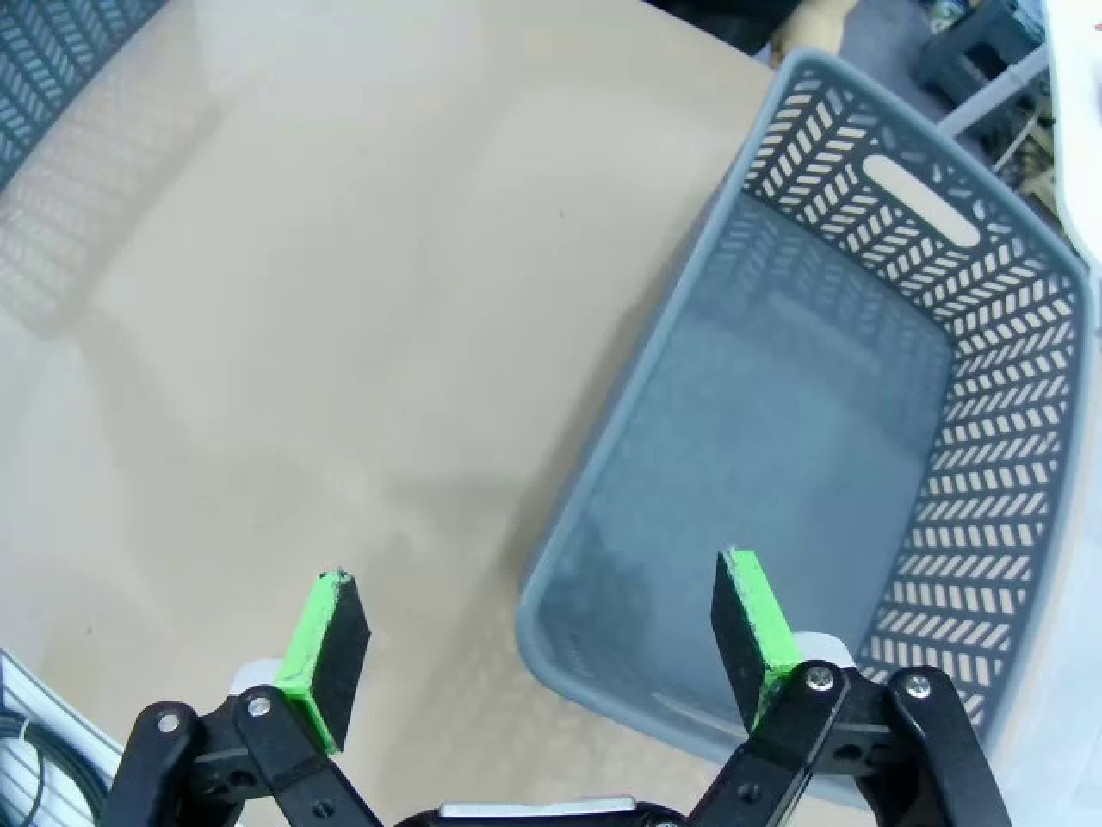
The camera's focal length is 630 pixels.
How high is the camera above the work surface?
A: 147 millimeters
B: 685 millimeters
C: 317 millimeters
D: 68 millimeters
C
